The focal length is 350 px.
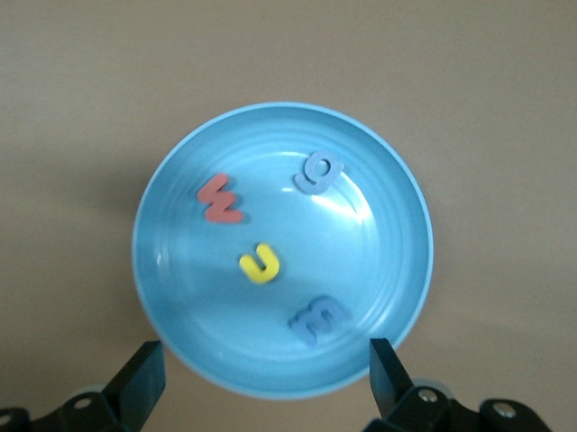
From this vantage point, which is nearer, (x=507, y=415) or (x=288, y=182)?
(x=507, y=415)

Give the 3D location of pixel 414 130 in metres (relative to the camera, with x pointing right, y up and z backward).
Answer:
(0.087, 0.062, -0.245)

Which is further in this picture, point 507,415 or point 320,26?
point 320,26

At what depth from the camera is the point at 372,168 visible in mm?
236

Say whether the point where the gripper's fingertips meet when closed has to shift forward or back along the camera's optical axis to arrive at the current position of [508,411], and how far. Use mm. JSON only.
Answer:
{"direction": "back", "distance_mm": 71}

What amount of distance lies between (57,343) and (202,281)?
0.396 feet

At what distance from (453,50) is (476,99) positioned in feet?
0.122

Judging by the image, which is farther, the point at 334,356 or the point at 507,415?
the point at 334,356

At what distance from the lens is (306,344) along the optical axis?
24.8 cm

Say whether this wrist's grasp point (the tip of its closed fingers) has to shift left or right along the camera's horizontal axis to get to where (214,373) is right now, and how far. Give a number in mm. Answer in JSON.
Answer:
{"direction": "left", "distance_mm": 41}

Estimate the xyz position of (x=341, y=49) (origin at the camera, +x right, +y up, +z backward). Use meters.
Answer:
(0.035, 0.116, -0.239)

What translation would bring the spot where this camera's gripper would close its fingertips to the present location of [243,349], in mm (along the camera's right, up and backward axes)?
(-22, -34, -83)

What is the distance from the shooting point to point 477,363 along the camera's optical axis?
0.855 feet

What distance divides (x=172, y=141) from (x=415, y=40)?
0.183 m

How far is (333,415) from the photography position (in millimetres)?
263

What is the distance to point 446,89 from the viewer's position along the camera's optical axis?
243 mm

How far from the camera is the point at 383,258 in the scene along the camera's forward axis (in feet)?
0.805

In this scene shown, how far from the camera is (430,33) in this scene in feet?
0.784

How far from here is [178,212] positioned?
0.784ft

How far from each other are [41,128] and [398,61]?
0.253 meters

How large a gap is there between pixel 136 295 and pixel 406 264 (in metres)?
0.194

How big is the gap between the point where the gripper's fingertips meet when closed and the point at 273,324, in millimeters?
89

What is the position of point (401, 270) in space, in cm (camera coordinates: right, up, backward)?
(7.7, -3.7, -24.1)

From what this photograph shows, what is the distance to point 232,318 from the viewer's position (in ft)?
0.818

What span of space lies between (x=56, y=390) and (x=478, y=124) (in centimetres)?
36.5
